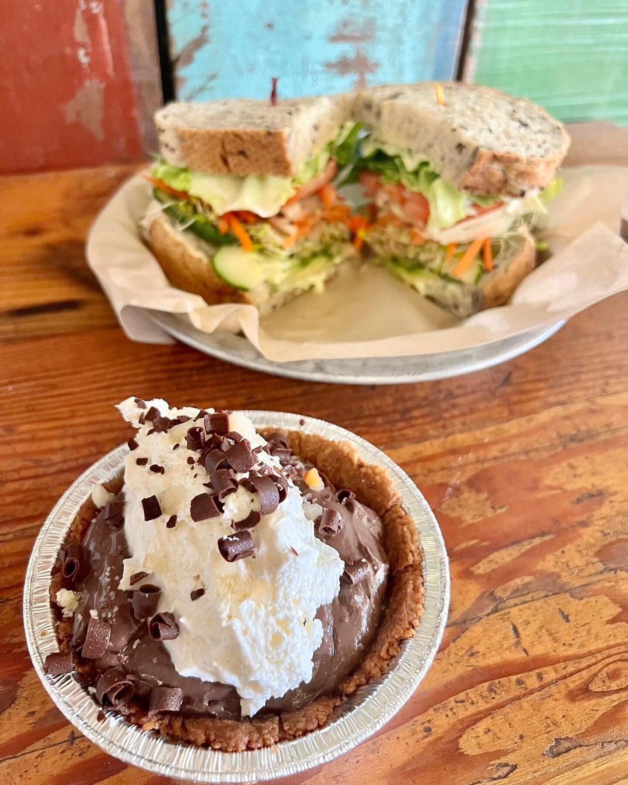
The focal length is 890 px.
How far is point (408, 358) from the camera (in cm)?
36.5
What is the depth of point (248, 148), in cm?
40.6
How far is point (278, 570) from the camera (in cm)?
24.0
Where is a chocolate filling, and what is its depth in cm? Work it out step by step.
Location: (148, 632)
Endpoints: (63, 663), (385, 575)
Apparent size = √((385 − 63)² + (663 − 575)²) = 334 px
Actual size ≈ 9.4 cm
Depth = focal length × actual size / apparent size = 890 × 9.4 / 334 = 25.0 cm
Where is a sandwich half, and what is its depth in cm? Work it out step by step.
Location: (456, 186)
Endpoints: (432, 82), (477, 308)
Apparent size = √((477 − 432)² + (308 − 82)²) = 230 px
Actual size ≈ 11.2 cm
Depth = focal length × actual size / apparent size = 890 × 11.2 / 230 = 43.3 cm
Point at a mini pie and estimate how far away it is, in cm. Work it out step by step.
Location: (234, 580)
Endpoints: (58, 608), (419, 549)
Apparent size = √((419 − 58)² + (608 − 549)²) = 366 px
Actual size ≈ 10.2 cm
Depth = focal length × actual size / apparent size = 890 × 10.2 / 366 = 24.8 cm
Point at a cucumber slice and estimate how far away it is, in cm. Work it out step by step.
Location: (239, 267)
Endpoints: (214, 254), (263, 280)
Apparent size = √((263 − 214)² + (280 − 254)²) = 55 px
Actual size ≈ 2.5 cm
Depth = focal length × actual size / apparent size = 890 × 2.5 / 55 = 40.5 cm
